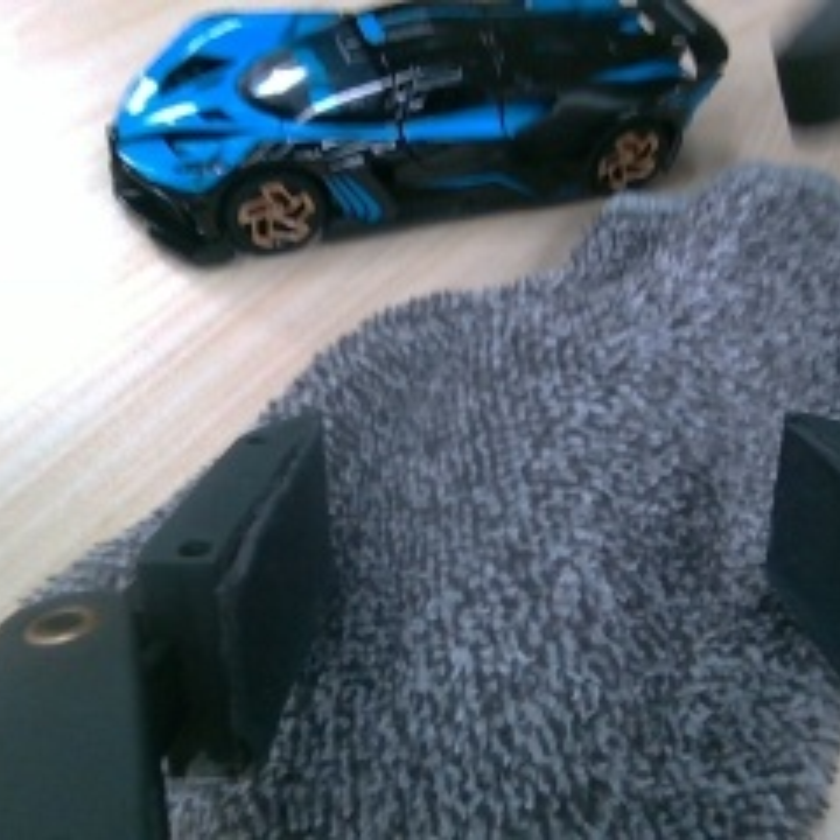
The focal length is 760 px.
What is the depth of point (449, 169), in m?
0.176
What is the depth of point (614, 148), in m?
0.188
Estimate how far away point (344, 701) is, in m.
0.088
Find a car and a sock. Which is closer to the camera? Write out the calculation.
Car: at (400, 106), depth ≈ 17.2 cm
Sock: at (558, 474), depth ≈ 10.8 cm
Compare the depths: 10.8 < 17.2
Answer: sock
